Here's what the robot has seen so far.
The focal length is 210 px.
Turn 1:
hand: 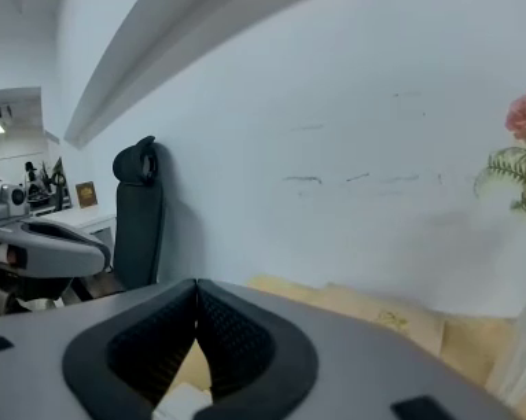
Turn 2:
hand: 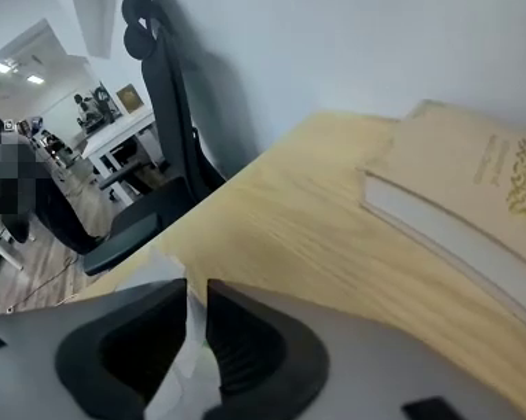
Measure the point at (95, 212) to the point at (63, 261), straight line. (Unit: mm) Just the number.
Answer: 741
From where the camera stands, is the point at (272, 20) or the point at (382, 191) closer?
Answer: point at (382, 191)
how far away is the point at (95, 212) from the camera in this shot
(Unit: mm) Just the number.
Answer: 1995
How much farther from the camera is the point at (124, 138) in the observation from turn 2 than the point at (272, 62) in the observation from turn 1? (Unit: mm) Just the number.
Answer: 662
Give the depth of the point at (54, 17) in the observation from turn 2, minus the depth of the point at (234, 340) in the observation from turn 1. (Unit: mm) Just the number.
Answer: 712
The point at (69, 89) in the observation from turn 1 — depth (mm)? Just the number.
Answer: 846
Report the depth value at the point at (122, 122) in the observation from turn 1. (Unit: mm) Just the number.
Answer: 802
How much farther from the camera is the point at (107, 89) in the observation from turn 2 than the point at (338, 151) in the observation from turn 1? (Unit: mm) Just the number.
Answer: 1099
